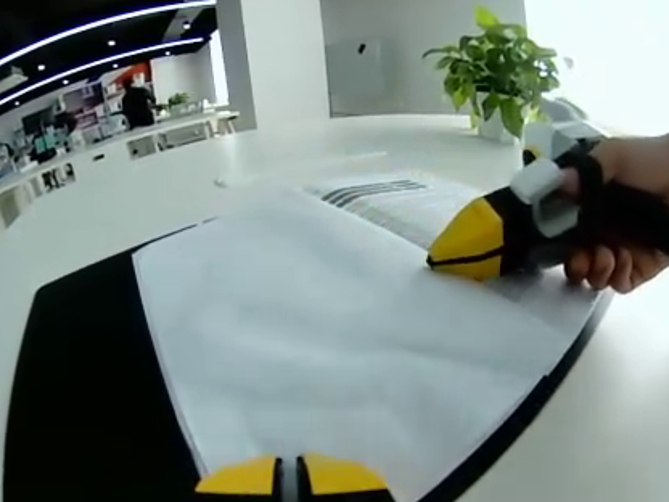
<question>From this vantage point, how far off is the spot at pixel (406,332)?</question>
<answer>About 16.8 centimeters.</answer>
<question>So how far away from us is the spot at pixel (221,20) in this picture?</question>
<answer>About 250.0 centimeters.</answer>
<question>The spot at pixel (319,274) or the spot at pixel (180,164): which one is nearer the camera?</question>
<answer>The spot at pixel (319,274).</answer>
<question>What's the depth of the spot at pixel (373,123) in this frame?</question>
<answer>About 99.1 centimeters.</answer>
